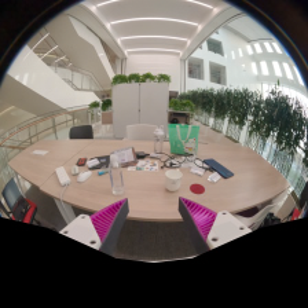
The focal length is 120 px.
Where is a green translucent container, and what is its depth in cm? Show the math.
Pixel: (183, 139)
Edge pixels: (169, 139), (197, 139)
Size in pixels = 197 − 169 = 28 px
Real size ≈ 24.0 cm
Depth = focal length × real size ÷ size in pixels = 120 × 24.0 ÷ 28 = 102.9 cm
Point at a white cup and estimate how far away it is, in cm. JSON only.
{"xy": [173, 178], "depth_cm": 58.7}
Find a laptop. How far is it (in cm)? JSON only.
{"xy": [121, 157], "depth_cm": 93.4}
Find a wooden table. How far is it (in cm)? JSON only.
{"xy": [151, 193], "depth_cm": 60.7}
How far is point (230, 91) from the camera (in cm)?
258.8
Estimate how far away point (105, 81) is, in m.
5.846
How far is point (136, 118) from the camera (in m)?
3.246
